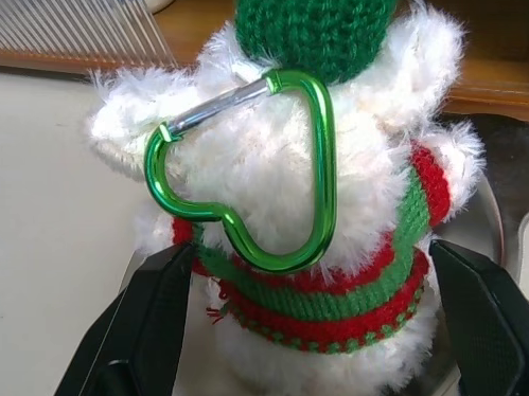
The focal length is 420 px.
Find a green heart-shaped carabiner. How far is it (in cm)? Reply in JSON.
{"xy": [279, 81], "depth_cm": 8.7}
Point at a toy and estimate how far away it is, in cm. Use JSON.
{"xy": [323, 337], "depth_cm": 11.2}
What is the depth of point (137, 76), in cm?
10.4
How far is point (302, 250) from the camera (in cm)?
9.0
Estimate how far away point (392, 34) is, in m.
0.091
